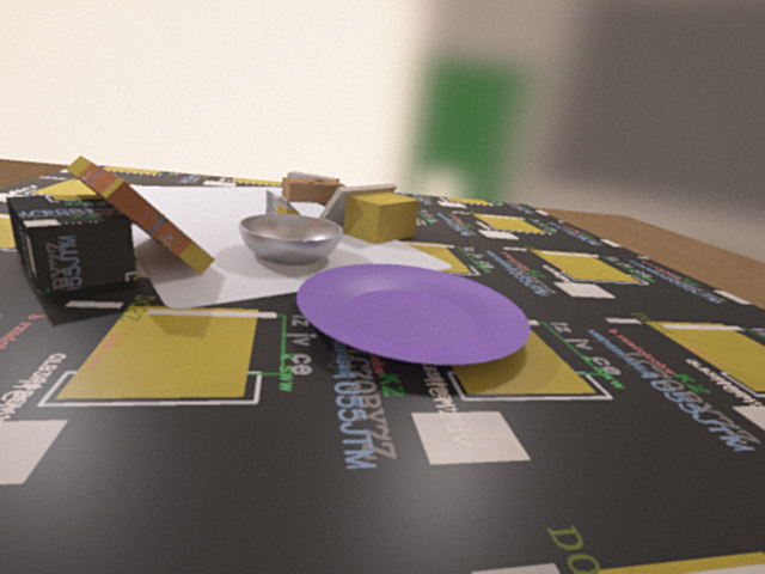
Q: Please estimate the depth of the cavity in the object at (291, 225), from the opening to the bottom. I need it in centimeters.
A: 3.8 cm
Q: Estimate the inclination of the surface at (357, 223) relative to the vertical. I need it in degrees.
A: 0 degrees
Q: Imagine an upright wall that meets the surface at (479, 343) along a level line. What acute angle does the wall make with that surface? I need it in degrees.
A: 72 degrees
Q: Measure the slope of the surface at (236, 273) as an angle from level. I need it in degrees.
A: 0 degrees
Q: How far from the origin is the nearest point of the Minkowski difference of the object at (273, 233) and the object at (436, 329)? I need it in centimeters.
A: 4.0 cm
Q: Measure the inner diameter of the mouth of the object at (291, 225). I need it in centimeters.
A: 12.7 cm
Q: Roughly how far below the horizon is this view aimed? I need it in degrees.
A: 21 degrees
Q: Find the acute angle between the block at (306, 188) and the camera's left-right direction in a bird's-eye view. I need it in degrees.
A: 25 degrees
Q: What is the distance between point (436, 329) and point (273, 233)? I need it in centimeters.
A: 30.6 cm
